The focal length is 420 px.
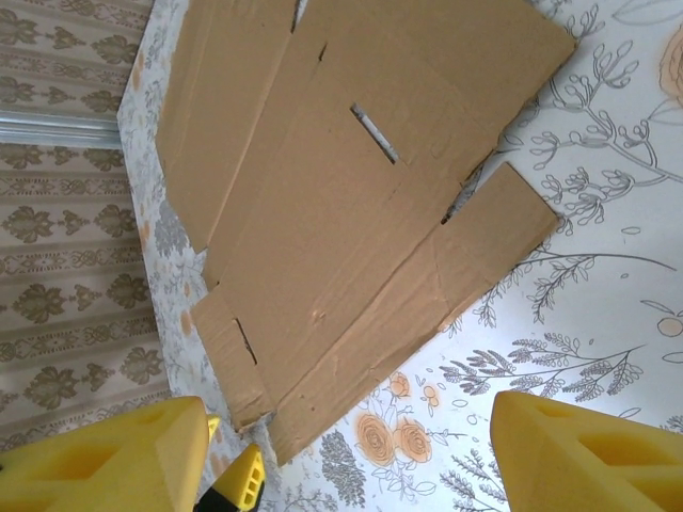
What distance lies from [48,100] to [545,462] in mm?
914

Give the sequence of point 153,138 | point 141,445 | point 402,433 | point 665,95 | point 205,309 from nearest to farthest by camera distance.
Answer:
point 141,445 → point 665,95 → point 402,433 → point 205,309 → point 153,138

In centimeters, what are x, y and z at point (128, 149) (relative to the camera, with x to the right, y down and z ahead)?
(-39.1, -19.1, 74.8)

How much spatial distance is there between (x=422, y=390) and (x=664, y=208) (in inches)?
6.72

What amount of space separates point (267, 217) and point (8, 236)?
576 millimetres

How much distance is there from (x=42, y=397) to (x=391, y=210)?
2.260 ft

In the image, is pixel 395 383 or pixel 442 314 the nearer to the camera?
pixel 442 314

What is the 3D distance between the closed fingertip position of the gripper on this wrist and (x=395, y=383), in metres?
0.208

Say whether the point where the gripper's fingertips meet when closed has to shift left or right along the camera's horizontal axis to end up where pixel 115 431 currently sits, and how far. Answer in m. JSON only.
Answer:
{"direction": "left", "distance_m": 0.042}

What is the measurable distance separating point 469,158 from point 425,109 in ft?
0.145

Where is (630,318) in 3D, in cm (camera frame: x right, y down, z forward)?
(12.3, 2.7, 17.8)

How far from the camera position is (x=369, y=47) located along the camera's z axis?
0.909 feet

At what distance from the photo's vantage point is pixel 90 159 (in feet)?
2.660

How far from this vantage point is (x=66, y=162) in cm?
78.3

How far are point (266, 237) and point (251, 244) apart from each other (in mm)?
32

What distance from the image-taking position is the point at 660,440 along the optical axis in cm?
6.8

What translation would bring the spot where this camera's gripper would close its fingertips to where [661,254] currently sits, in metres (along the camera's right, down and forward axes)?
(0.127, -0.036, 0.074)

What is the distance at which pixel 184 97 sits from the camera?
0.524 metres

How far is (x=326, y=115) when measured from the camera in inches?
12.57

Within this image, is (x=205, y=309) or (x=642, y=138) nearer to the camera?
(x=642, y=138)

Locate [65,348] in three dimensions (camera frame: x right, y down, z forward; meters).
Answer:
(-0.471, 0.156, 0.696)

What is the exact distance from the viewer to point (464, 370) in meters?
0.246

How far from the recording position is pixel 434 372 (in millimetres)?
263

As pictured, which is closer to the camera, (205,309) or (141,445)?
(141,445)

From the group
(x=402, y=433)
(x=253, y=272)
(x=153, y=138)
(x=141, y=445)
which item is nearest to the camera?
(x=141, y=445)

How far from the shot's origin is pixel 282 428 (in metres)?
0.418

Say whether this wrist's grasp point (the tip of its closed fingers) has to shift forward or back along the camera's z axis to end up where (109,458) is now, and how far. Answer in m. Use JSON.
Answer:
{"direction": "back", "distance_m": 0.023}
